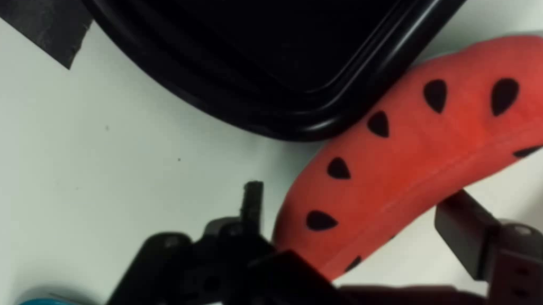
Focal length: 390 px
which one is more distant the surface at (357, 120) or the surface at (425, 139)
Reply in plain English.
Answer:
The surface at (357, 120), it's more distant.
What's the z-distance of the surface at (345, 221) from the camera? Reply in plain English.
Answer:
About 13.4 centimetres from the camera.
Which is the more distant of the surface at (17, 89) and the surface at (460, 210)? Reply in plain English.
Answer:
I'd go with the surface at (17, 89).
